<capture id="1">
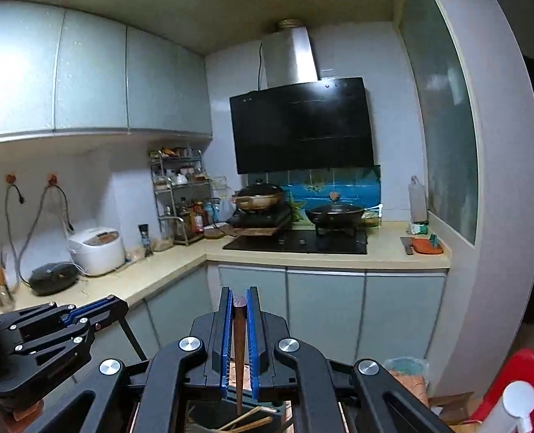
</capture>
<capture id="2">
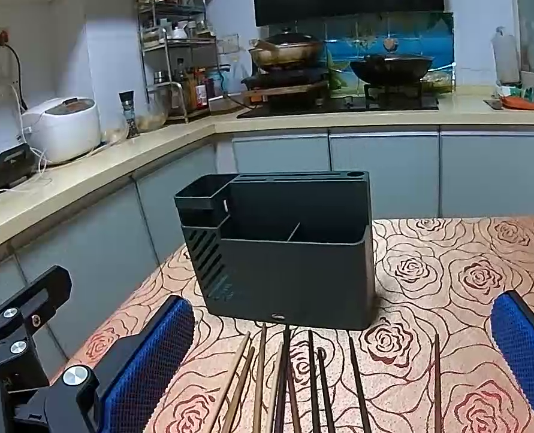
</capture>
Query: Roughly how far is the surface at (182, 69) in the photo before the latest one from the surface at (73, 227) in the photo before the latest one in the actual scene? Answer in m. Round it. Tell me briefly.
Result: About 1.2 meters apart.
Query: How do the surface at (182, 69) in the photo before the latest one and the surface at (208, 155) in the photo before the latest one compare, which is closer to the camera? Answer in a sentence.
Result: The surface at (182, 69) in the photo before the latest one is in front.
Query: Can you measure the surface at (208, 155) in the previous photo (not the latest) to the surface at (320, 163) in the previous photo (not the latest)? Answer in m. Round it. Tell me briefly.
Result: roughly 0.8 meters
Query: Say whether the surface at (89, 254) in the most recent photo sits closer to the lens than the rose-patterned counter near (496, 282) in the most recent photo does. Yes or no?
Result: no
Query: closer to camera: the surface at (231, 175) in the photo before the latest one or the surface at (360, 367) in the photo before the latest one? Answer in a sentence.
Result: The surface at (360, 367) in the photo before the latest one is closest.
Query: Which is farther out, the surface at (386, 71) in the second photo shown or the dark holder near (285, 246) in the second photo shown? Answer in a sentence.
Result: The surface at (386, 71) in the second photo shown lies farther out.
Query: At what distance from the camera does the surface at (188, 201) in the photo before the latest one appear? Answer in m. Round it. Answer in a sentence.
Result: I'd say 1.6 meters.
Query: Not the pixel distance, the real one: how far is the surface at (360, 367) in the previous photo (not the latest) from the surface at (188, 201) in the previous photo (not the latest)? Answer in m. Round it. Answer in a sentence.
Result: They're about 1.6 meters apart.
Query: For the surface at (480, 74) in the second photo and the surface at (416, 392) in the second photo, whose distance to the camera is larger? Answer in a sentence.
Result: I'd go with the surface at (480, 74) in the second photo.
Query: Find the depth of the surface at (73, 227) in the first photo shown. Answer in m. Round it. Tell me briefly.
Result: 1.2 meters or so.
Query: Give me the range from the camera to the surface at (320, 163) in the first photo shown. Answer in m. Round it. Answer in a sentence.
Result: It's 1.4 meters away.
